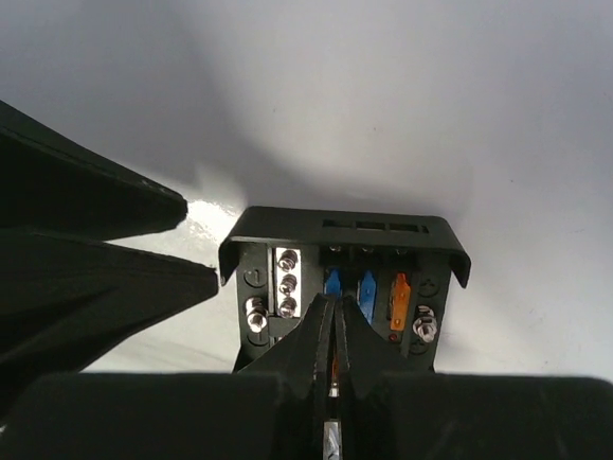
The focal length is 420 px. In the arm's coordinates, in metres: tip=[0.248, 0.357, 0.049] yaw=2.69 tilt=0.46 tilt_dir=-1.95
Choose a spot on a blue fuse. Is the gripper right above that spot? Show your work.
Blue fuse: pixel (367, 286)
Where the gripper would land: (331, 261)
Error right in the image ≈ 0.015 m
Error up in the image ≈ 0.005 m, after correcting for the viewing angle (in raw pixels, the point is below the landing spot)
Image right, in the arm's axes = (cos(yaw), sin(yaw)) = (cos(2.69), sin(2.69)) = (-0.900, 0.436)
Image up, in the arm's axes = (-sin(yaw), cos(yaw)) = (-0.436, -0.900)
Move = error right × image right + error up × image up = 0.015 × (-0.900, 0.436) + 0.005 × (-0.436, -0.900) = (-0.016, 0.002) m
New position = tip + move = (0.248, 0.357) + (-0.016, 0.002) = (0.232, 0.359) m
Length of the move = √((-0.016)² + 0.002²) = 0.016 m
Lined up (within 0.02 m)? 0.016 < 0.02, so yes
